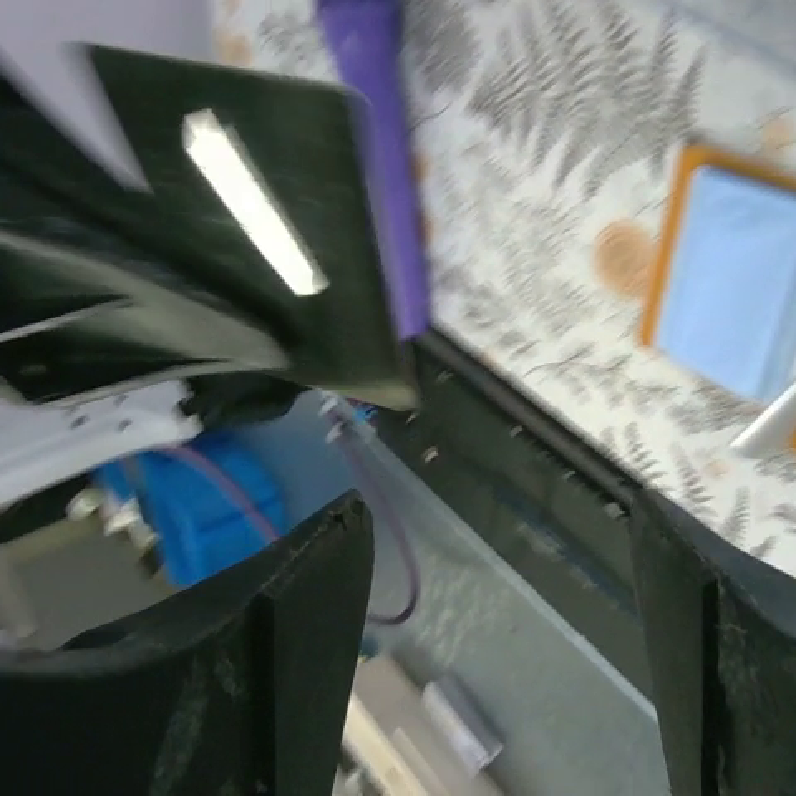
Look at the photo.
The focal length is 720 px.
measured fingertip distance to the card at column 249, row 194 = 8 cm
